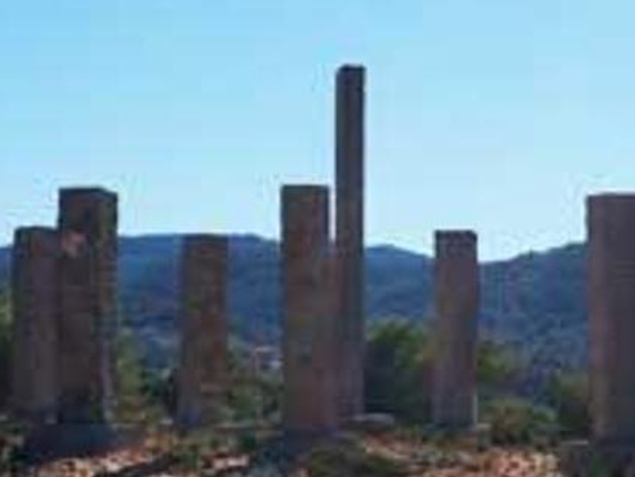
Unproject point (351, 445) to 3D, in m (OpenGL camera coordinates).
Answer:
(0.44, -2.66, -28.66)

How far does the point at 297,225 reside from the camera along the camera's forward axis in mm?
30554

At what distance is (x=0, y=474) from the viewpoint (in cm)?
2463

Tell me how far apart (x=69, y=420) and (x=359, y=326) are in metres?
7.26

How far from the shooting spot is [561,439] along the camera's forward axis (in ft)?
111

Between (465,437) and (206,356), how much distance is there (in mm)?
4657

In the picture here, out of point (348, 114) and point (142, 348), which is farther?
point (142, 348)

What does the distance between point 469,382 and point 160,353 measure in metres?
43.6

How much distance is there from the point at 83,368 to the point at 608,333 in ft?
23.0

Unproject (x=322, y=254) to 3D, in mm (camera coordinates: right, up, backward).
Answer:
(64, -220, -30402)

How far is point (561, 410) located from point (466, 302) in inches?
173

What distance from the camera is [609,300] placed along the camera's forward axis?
27.7 metres

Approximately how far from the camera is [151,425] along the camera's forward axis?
3379cm

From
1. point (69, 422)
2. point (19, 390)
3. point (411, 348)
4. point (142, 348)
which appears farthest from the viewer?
point (142, 348)

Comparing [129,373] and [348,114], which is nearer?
[348,114]

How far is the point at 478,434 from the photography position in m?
33.4

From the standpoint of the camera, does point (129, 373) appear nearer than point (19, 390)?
No

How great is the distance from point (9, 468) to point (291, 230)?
22.5 feet

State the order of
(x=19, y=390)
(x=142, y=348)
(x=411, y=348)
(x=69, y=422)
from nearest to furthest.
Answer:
(x=69, y=422) < (x=19, y=390) < (x=411, y=348) < (x=142, y=348)

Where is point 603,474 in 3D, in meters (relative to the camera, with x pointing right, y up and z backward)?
(3.20, -2.65, -24.85)

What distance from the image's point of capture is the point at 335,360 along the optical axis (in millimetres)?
30872

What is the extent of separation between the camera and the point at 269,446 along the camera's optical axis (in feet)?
97.1

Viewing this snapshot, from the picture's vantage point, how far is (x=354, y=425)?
1332 inches
